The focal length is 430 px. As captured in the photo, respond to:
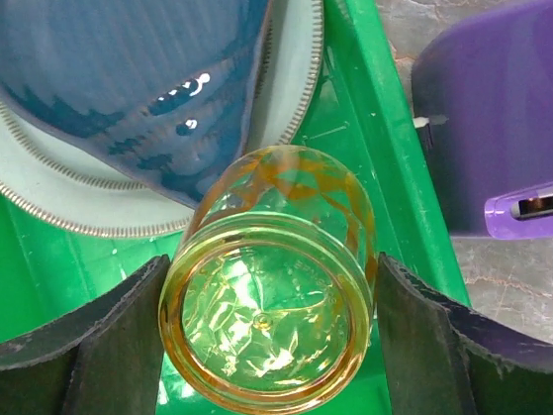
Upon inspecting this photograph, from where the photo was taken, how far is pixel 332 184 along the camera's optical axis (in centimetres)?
14.7

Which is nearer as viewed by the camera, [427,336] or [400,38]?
[427,336]

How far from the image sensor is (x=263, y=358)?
0.122 metres

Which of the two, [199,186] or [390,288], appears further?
[199,186]

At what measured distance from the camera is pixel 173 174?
211 mm

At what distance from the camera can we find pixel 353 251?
128 mm

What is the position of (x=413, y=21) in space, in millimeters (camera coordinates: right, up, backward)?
(75, 102, -232)

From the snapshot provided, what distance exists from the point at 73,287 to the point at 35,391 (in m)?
0.223

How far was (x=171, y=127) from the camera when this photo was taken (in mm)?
211

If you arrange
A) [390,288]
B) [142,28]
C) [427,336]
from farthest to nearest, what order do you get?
[142,28] → [390,288] → [427,336]

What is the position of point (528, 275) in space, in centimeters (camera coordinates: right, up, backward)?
(14.1, -3.8, -23.4)

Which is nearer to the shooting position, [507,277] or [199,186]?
[199,186]

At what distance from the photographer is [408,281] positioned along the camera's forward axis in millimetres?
115

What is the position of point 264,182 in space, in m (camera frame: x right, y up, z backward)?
(-0.004, 0.008, -0.140)

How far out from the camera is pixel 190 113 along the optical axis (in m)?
0.209

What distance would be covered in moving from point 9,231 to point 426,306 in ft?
0.835

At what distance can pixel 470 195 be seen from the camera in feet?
0.594

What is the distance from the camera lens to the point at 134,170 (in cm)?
21.1

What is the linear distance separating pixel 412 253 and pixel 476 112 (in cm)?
7.3

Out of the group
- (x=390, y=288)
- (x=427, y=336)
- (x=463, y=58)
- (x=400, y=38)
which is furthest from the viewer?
(x=400, y=38)

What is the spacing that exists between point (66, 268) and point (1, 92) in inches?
4.20

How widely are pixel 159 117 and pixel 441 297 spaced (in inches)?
6.27

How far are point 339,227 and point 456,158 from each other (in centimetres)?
8.7
